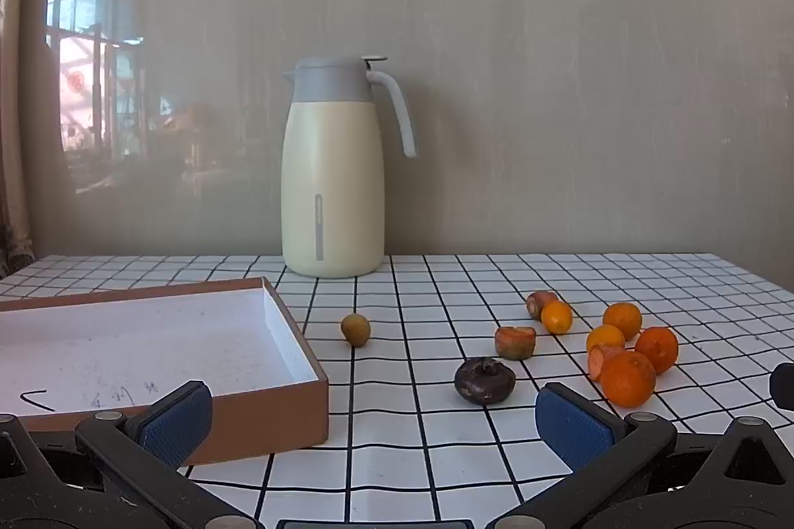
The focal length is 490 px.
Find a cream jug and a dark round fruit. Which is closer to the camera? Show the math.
Cream jug: at (334, 171), depth ≈ 58.2 cm
Dark round fruit: at (483, 381), depth ≈ 33.7 cm
Comparison: 33.7 < 58.2
Closer to the camera: dark round fruit
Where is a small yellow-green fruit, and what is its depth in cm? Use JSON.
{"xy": [355, 330], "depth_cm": 42.9}
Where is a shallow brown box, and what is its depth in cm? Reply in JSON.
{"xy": [258, 425], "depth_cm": 27.5}
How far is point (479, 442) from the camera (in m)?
0.298
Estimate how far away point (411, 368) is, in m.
0.399
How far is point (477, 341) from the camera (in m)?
0.447
